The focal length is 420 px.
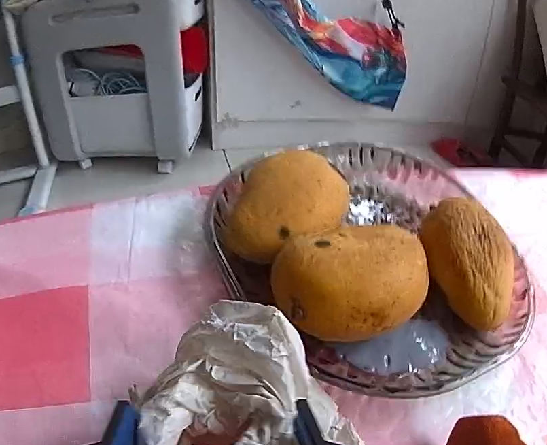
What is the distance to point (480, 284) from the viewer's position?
15.3cm

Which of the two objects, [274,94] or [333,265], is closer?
[333,265]

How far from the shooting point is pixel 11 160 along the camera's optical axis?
1025 millimetres

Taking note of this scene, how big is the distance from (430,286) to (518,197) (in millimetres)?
146

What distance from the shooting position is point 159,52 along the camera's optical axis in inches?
30.81

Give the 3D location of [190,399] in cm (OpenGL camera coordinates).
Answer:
(-2.2, -4.8, -10.5)

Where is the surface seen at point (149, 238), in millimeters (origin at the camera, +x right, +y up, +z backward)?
(-58, -7, -193)

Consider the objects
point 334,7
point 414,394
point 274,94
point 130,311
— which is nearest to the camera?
point 414,394

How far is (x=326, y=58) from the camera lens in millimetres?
913

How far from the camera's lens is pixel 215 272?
17.8 cm

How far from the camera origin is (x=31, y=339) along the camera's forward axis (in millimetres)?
144

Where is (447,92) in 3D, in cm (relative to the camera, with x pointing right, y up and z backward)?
(51.4, 39.5, -112.2)

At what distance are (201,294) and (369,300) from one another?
0.069 metres

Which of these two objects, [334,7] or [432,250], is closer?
[432,250]

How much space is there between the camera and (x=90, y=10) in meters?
0.717

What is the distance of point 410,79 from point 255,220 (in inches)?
41.64

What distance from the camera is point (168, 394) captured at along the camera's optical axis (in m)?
0.105

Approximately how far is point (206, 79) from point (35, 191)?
0.492m

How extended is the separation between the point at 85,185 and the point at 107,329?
0.895 m

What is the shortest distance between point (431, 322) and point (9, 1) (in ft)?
3.105

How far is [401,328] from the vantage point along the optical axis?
6.10 inches

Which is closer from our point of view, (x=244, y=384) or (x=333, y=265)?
(x=244, y=384)

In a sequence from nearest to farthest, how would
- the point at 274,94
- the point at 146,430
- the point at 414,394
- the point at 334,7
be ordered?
the point at 146,430
the point at 414,394
the point at 334,7
the point at 274,94
